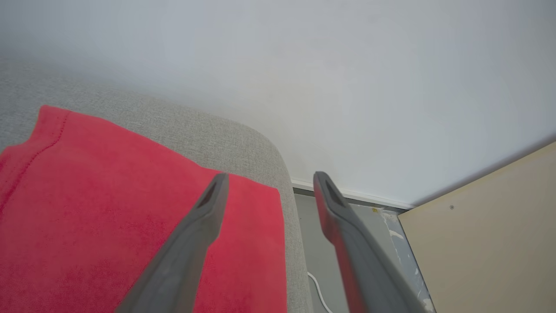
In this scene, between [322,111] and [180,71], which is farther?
[322,111]

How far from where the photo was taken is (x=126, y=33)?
0.901 feet

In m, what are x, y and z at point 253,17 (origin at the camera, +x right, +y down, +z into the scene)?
(-0.036, -0.206, 0.277)

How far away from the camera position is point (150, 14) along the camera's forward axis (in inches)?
10.31

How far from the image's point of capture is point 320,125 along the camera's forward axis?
1.408ft

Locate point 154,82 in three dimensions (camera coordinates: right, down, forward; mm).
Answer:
(-200, -143, 331)

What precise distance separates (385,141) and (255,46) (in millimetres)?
345

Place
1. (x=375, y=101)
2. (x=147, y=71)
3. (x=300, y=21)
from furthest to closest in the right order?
(x=375, y=101), (x=147, y=71), (x=300, y=21)

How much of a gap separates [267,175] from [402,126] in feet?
1.12

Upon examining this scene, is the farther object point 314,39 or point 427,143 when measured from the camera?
point 427,143

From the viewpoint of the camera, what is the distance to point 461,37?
316 mm

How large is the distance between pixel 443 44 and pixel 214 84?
1.208 feet

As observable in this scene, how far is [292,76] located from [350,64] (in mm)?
94

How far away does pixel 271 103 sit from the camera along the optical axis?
1.250 ft

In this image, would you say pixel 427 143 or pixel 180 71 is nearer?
pixel 180 71

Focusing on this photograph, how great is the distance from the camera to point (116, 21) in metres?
0.26

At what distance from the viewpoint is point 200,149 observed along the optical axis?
0.25m

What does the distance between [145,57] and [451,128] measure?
0.62m

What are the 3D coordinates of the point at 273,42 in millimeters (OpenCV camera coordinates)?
(-10, -188, 303)

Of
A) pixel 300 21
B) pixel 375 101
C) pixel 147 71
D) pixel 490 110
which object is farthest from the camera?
pixel 490 110

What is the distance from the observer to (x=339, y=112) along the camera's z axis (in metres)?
0.41

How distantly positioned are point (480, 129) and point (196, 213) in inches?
26.71

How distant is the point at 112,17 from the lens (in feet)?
0.85
